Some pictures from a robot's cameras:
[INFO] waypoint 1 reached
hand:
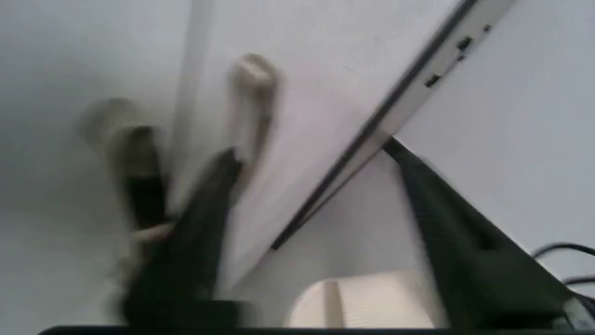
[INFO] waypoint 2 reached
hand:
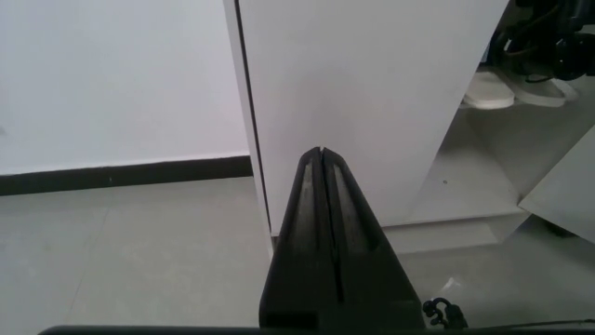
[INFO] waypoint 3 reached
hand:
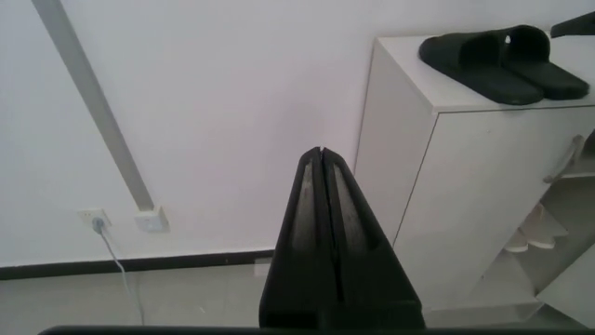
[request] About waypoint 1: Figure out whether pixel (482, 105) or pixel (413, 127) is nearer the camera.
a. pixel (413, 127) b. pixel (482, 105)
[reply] b. pixel (482, 105)
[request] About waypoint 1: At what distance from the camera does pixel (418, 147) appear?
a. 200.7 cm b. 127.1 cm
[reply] b. 127.1 cm
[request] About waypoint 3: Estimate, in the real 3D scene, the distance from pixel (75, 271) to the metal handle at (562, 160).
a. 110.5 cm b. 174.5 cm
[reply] a. 110.5 cm
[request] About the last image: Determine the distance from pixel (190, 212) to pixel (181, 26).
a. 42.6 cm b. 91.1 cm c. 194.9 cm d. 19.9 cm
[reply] a. 42.6 cm
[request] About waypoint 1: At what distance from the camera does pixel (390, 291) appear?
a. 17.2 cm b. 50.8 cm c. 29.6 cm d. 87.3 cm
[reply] c. 29.6 cm
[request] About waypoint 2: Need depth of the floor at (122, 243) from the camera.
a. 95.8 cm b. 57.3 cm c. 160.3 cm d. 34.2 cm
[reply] b. 57.3 cm
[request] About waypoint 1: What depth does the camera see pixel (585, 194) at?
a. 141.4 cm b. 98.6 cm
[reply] b. 98.6 cm
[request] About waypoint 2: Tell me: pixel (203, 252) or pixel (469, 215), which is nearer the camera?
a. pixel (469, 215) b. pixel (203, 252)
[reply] a. pixel (469, 215)
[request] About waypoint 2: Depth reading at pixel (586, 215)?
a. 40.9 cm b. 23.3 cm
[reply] a. 40.9 cm
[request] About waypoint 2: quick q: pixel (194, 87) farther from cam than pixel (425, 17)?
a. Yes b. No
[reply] a. Yes
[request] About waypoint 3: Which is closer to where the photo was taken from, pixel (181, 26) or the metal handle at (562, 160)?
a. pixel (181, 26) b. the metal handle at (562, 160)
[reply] b. the metal handle at (562, 160)
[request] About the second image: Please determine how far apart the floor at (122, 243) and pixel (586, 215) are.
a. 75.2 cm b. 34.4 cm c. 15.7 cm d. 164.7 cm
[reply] a. 75.2 cm
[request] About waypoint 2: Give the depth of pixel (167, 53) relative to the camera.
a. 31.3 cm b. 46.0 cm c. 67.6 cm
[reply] b. 46.0 cm
